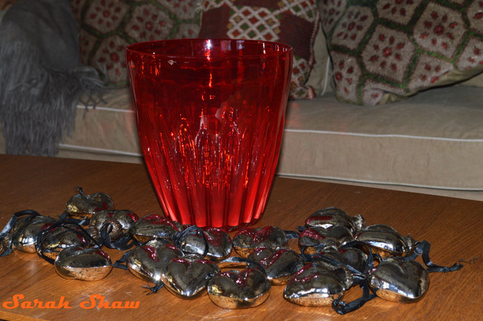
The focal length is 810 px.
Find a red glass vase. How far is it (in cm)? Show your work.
Position in the image: (211, 124)
Edge pixels: (203, 39), (219, 226)
Span in pixels = sqrt((219 - 203)^2 + (226 - 39)^2) = 188 px
Actual span ≈ 22.7 cm
Depth = focal length * actual span / span in pixels = 810 * 22.7 / 188 = 97.8 cm
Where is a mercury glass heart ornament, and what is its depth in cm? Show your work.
Position in the image: (318, 284)
Edge pixels: (283, 293), (351, 276)
Span in pixels = sqrt((351 - 283)^2 + (293 - 276)^2) = 70 px
Actual span ≈ 7.3 cm
Depth = focal length * actual span / span in pixels = 810 * 7.3 / 70 = 84.5 cm
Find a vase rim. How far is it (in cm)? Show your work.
Position in the image: (209, 48)
Edge pixels: (125, 48), (292, 48)
Span in pixels = 292 - 125 = 167 px
Actual span ≈ 22.3 cm
Depth = focal length * actual span / span in pixels = 810 * 22.3 / 167 = 108.2 cm
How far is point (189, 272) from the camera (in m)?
0.86
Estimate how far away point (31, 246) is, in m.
0.95
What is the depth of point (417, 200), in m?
1.14
